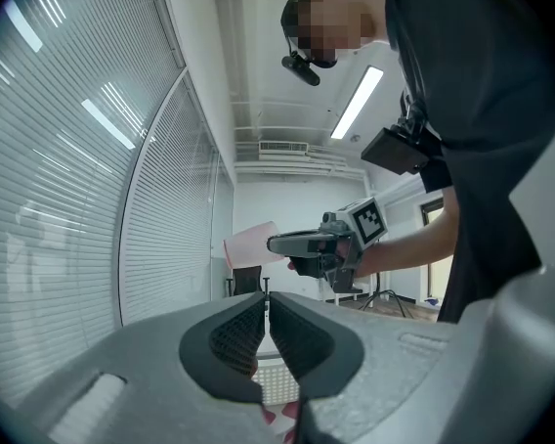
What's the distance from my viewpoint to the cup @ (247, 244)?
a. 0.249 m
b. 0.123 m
a
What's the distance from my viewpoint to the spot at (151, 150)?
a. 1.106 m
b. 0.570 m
b
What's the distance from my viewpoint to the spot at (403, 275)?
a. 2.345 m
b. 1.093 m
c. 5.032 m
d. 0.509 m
a
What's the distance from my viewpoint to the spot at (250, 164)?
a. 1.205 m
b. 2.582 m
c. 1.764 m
b
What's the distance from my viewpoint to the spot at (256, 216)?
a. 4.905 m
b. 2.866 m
b
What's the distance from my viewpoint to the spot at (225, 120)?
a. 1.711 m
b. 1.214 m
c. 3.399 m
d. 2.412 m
a
